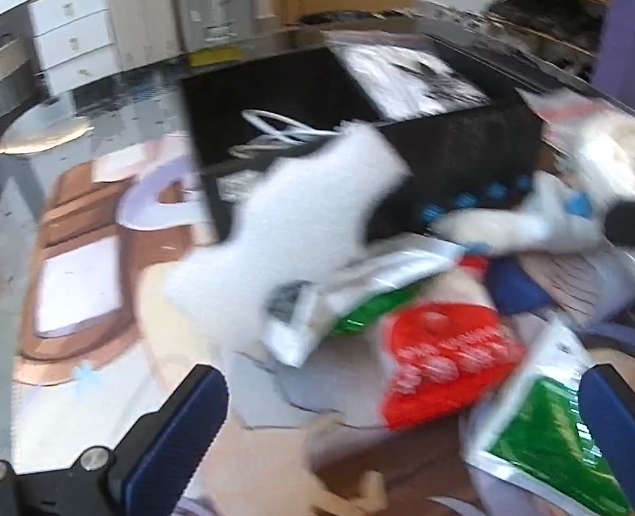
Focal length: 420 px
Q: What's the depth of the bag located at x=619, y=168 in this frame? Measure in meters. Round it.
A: 0.13 meters
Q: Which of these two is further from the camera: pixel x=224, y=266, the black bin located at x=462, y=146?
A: the black bin located at x=462, y=146
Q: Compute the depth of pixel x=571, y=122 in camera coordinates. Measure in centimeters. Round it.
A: 14 centimeters
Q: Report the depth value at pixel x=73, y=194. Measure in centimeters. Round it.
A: 28 centimeters
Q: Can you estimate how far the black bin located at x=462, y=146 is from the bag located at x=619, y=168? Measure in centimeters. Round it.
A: 7 centimeters
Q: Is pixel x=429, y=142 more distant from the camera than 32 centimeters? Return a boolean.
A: false
